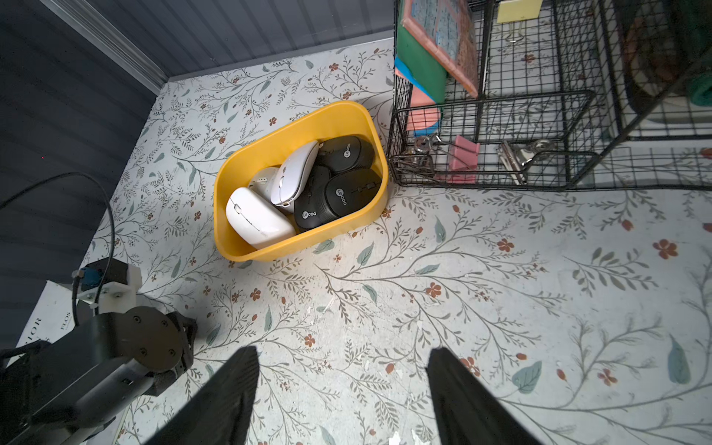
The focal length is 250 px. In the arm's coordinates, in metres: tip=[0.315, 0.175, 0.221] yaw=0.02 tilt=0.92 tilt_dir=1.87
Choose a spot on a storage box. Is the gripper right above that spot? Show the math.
Storage box: pixel (269, 154)
Spot straight below the gripper: (408, 343)
Gap right in the image ≈ -0.186 m
Gap up in the image ≈ 0.248 m
Image right, in the arm's axes = (cos(yaw), sin(yaw)) = (cos(0.02), sin(0.02)) = (1.000, 0.020)
Image up, in the arm's axes = (-sin(yaw), cos(yaw)) = (-0.020, 1.000)
Move = gap right × image right + gap up × image up = -0.186 × (1.000, 0.020) + 0.248 × (-0.020, 1.000) = (-0.191, 0.244) m
Target = tip + move = (0.315, 0.175) + (-0.191, 0.244) = (0.124, 0.419) m
Distance to move = √((-0.191)² + 0.244²) = 0.310 m
Lined up (within 0.02 m)? 0.310 ≥ 0.02, so no
